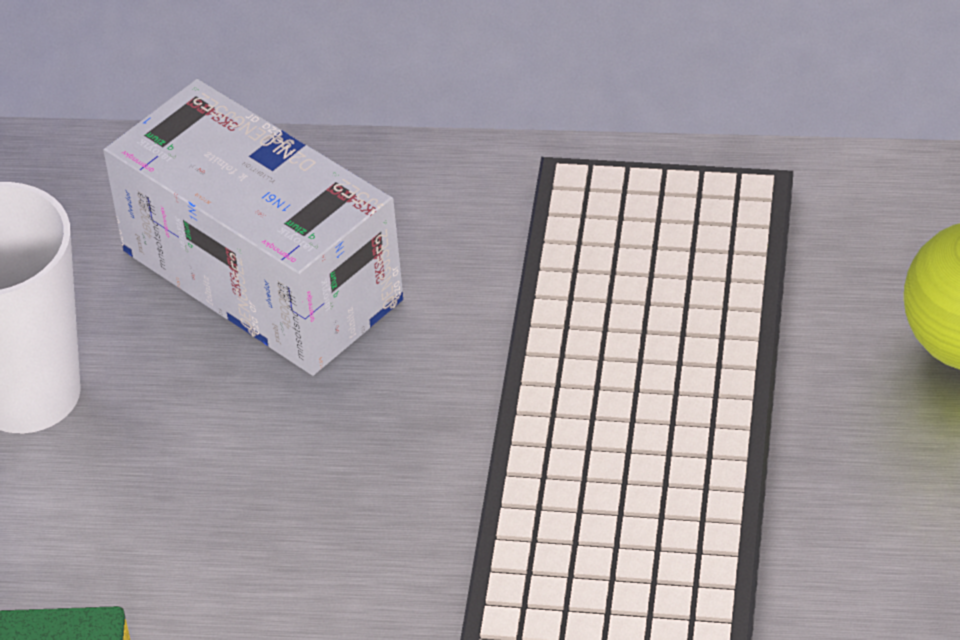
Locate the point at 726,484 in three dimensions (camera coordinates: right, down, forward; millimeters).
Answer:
(115, 76, 1441)

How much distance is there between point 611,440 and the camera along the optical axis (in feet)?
4.798

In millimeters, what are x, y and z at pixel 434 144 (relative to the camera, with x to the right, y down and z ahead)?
(-24, -92, 1628)

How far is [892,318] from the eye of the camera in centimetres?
152.9

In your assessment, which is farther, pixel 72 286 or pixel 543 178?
pixel 543 178

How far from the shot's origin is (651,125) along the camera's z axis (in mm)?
2804

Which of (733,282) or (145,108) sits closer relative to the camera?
(733,282)

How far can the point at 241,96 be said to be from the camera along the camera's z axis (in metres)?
2.858

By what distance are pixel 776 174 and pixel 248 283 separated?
279 mm

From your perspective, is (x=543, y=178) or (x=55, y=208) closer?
(x=55, y=208)

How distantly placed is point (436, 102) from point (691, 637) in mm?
1498

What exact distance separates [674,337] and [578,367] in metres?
0.050

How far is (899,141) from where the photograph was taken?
1.612 meters

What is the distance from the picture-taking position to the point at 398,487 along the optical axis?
57.94 inches

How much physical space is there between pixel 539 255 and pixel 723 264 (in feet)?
0.302

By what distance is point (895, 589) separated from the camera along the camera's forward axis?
141.6 centimetres

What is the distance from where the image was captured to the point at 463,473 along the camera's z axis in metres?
1.475
